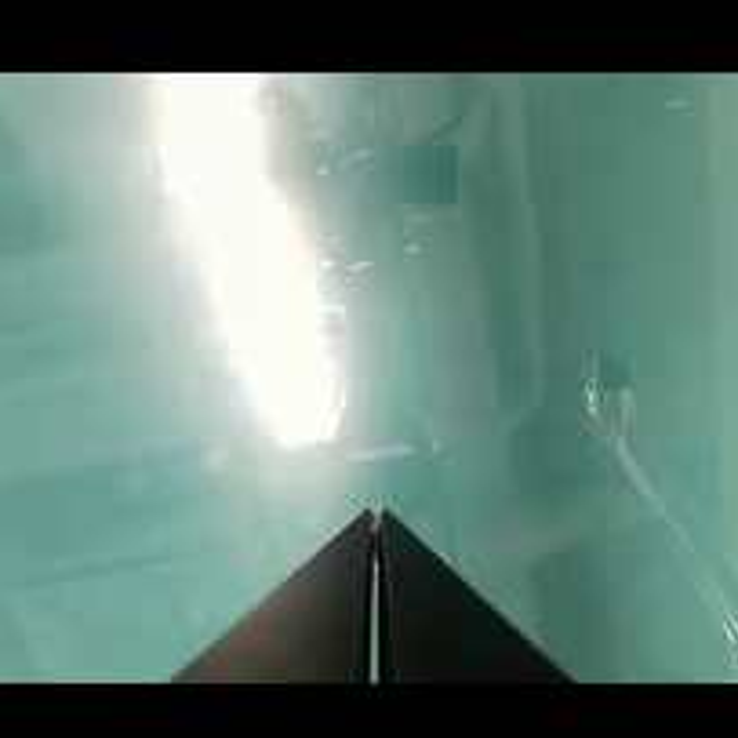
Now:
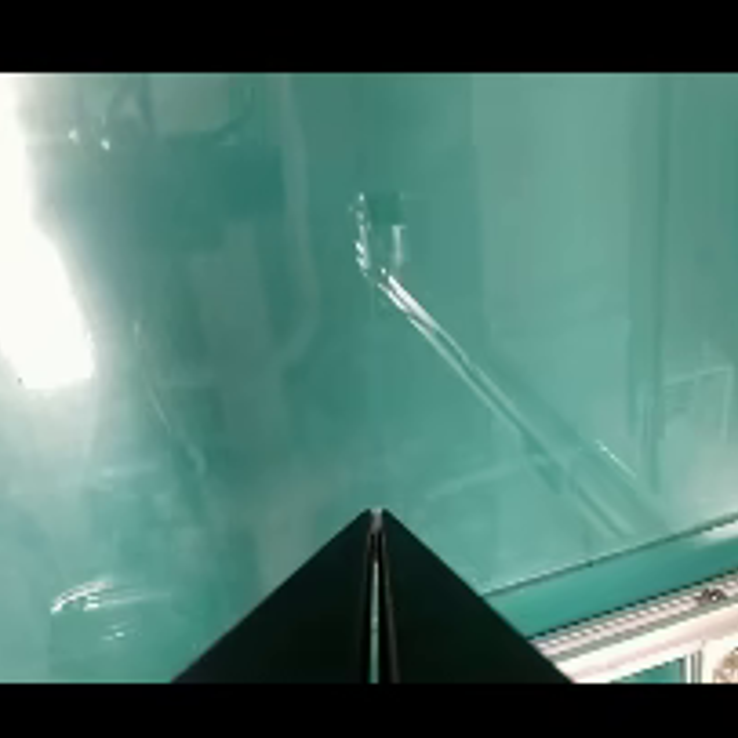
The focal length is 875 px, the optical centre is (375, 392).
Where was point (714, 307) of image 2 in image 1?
out of view
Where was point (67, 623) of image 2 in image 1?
out of view
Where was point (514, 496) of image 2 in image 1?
out of view
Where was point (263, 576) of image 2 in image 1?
out of view
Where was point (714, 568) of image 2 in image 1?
out of view
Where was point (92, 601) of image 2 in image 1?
out of view
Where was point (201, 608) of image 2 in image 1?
out of view
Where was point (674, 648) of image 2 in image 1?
out of view
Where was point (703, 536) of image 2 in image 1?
out of view
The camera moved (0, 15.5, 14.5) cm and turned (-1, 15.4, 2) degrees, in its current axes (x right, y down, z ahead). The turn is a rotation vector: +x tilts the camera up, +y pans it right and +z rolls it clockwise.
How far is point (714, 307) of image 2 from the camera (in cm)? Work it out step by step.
Match in image 1: out of view, so can't triangulate
Depth ≈ 33.6 cm
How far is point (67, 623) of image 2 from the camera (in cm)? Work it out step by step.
Match in image 1: out of view, so can't triangulate
Depth ≈ 32.0 cm
